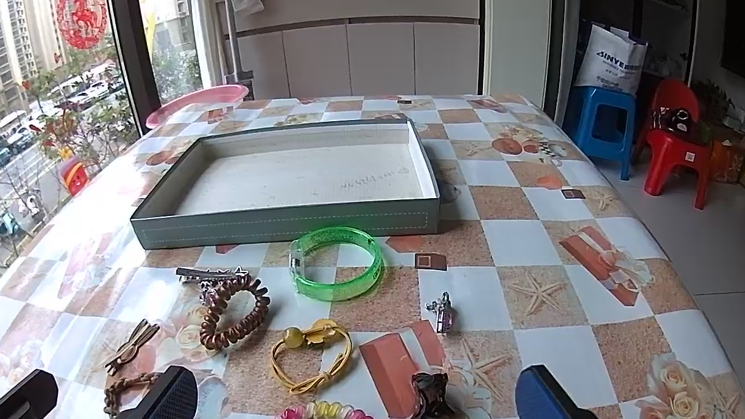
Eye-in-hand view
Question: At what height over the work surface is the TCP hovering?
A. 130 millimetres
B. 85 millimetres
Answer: B

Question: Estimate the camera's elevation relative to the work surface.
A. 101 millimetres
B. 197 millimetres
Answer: B

